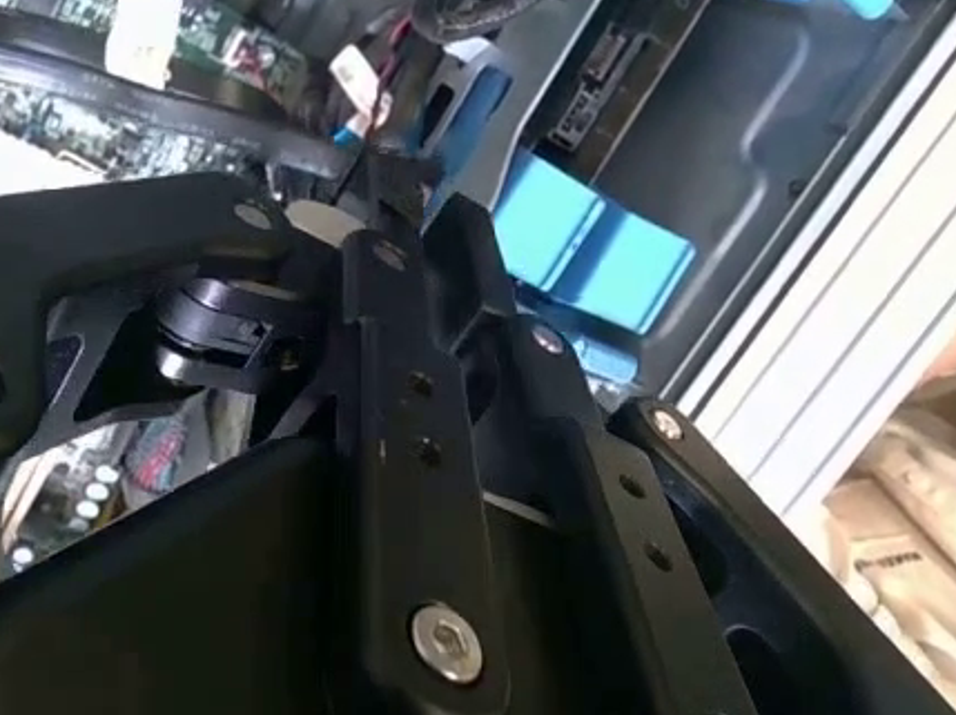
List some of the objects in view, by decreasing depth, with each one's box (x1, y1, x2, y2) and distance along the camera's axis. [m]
1. blue plastic latch: [439, 67, 513, 183], 0.225 m
2. blue plastic latch: [570, 336, 640, 385], 0.214 m
3. blue plastic latch: [495, 151, 695, 334], 0.203 m

